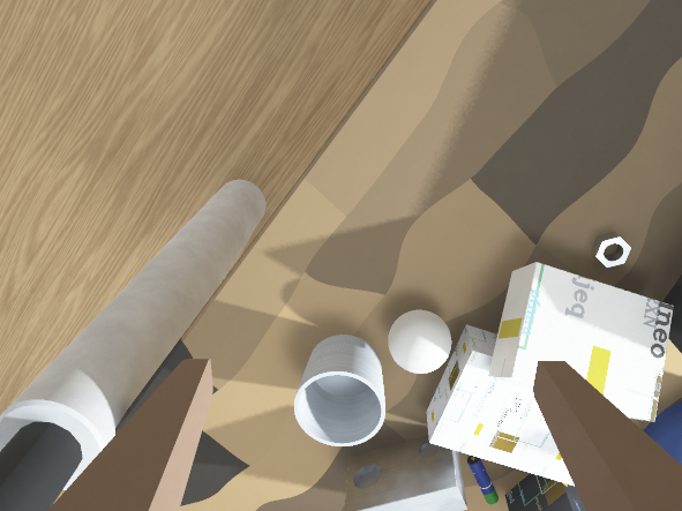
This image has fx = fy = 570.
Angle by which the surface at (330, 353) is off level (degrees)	86 deg
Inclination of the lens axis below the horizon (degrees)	67 deg
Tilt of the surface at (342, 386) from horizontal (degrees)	0 deg
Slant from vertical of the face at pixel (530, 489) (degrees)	0 deg
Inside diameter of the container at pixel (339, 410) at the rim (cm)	6 centimeters
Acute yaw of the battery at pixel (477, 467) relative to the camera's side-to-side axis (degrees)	65 deg
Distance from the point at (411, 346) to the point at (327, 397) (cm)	9 centimeters
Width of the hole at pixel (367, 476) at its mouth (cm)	2 centimeters
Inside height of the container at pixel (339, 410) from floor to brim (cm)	5 centimeters
